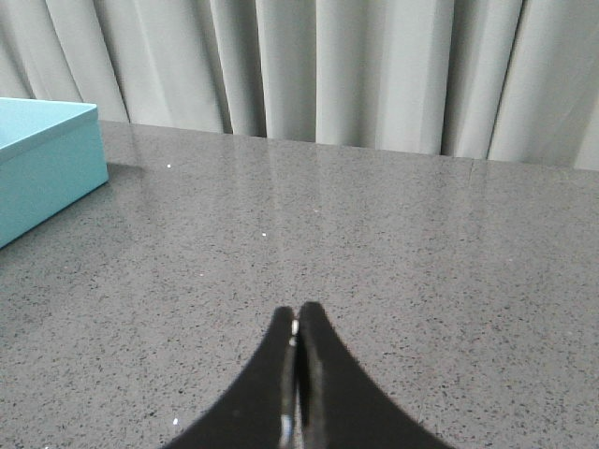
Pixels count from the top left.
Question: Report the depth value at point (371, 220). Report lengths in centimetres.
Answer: 50.0 centimetres.

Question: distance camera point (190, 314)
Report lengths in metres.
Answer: 0.387 metres.

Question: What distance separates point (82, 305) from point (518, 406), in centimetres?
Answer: 34.8 centimetres.

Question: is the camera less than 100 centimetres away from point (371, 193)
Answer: Yes.

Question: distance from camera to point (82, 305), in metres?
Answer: 0.404 metres.

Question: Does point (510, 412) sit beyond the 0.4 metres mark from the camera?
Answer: No.

